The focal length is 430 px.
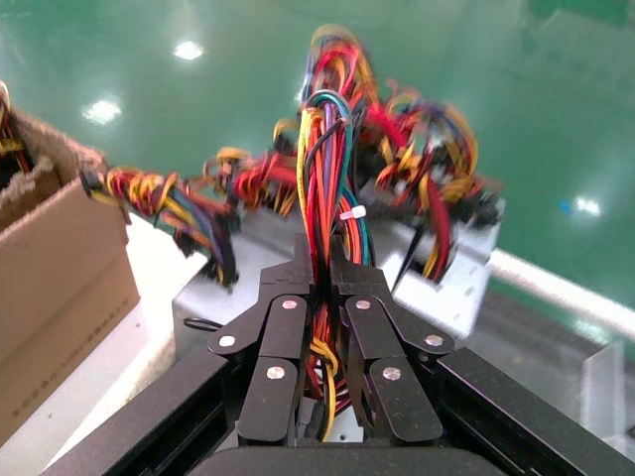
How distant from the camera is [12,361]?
1.373 feet

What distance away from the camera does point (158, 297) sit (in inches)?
24.12

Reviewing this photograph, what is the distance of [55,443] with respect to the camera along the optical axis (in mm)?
468

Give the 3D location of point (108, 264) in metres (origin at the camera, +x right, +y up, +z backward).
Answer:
(-0.252, -0.032, -0.503)

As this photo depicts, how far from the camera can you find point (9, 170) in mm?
473

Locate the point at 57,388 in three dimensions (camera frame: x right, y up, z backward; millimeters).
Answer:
(-321, -185, -506)

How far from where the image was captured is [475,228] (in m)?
0.35

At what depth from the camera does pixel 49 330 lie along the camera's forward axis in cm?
45.5

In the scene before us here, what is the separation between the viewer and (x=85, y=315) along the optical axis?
504mm

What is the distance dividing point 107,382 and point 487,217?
47.7 cm

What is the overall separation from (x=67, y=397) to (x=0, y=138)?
31.2cm

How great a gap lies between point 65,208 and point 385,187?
30.3cm

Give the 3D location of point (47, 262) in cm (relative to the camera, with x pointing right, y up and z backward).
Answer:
(-26.7, -2.4, -40.7)

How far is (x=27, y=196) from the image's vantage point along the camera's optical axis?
44.5cm

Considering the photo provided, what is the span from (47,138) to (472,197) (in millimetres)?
437

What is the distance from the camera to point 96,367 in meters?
0.53
